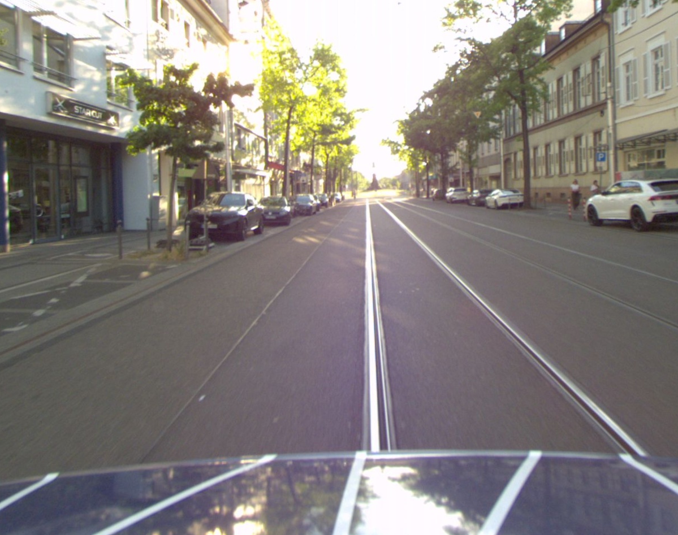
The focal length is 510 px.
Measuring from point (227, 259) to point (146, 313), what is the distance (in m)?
5.97

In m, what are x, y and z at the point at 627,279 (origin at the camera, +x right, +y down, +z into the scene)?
(5.08, 0.18, 8.88)

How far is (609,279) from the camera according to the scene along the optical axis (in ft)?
29.1

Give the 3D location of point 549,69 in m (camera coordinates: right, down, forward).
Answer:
(13.94, -13.07, 31.80)

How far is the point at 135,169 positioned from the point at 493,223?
1531 centimetres

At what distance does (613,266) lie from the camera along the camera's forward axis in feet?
33.0

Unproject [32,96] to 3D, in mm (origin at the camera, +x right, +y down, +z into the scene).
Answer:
(-8238, -4665, 13808)

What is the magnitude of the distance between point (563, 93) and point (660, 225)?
2368 cm

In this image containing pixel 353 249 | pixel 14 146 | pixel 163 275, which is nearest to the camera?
pixel 163 275

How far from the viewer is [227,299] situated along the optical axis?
8646 mm

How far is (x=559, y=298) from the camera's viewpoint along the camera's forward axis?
7520mm

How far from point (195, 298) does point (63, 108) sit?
991 cm

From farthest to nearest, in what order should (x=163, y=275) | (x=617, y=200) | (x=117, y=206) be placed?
(x=117, y=206), (x=617, y=200), (x=163, y=275)

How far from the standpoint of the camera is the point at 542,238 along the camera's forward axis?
15.7 meters

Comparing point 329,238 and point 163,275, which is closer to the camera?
point 163,275

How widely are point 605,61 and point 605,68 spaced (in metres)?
0.39

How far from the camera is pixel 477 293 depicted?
8.13 m

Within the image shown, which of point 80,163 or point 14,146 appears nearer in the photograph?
point 14,146

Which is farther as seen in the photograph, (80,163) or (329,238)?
(80,163)

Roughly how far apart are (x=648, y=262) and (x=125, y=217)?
61.7ft

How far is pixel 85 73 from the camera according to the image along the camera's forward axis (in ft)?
53.3

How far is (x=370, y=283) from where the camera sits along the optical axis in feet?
30.6

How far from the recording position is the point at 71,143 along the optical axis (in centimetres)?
1805
